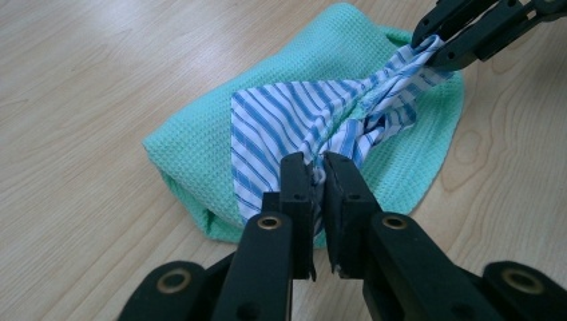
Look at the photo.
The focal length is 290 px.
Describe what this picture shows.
Two black robot grippers are holding a blue and white striped cloth over a folded teal cloth on a light wood surface.
I'd like the distance from the camera to the green cloth at pixel (201, 146). I need it in centimetres.
13.7 centimetres
From where this photo was taken, how far away is the spot at (151, 19) in centimetres?
26.0 centimetres
What is the depth value of the spot at (504, 102) in centimetres?
17.2 centimetres
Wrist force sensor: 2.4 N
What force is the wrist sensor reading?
The wrist force sensor reads 2.4 N.
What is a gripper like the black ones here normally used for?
Grasping and holding things
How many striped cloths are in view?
One striped cloth
I want to know how far the spot at (151, 19) is from the fabric at pixel (318, 166). I need it in centimetres.
24.2 centimetres
